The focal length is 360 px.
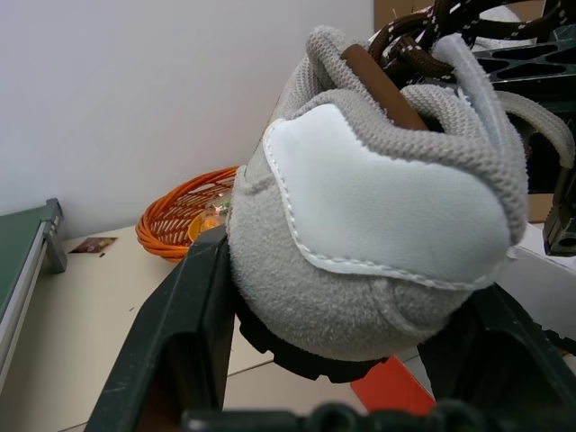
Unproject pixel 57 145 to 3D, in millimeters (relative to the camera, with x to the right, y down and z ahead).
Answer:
(-361, -112, 552)

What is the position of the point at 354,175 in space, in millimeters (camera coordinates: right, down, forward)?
(11, -7, 61)

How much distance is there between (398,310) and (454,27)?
0.227 ft

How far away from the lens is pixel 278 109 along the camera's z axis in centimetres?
8.4

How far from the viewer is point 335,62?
3.01 inches

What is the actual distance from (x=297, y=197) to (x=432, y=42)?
5.2cm

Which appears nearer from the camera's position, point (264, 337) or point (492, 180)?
point (492, 180)

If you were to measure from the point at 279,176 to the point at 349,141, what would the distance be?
1.5cm

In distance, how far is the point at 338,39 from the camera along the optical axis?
7.8cm

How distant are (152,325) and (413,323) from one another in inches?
1.84

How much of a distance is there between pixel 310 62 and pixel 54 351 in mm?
397

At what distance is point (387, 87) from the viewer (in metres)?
0.07

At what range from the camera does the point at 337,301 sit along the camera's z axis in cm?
6.3

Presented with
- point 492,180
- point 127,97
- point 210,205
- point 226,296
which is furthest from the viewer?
point 127,97

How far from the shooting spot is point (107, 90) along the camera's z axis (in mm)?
547

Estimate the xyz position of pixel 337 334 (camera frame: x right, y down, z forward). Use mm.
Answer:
(9, 22, 65)

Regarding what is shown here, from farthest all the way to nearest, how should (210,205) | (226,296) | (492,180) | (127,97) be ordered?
(127,97) > (210,205) > (226,296) > (492,180)

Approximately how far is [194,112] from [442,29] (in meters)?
0.56

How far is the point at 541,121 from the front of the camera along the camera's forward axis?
82 mm

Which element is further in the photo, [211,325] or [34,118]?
[34,118]

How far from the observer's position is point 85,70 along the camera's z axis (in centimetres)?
53.0

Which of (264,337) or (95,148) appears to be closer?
(264,337)

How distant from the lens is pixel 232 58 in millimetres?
582
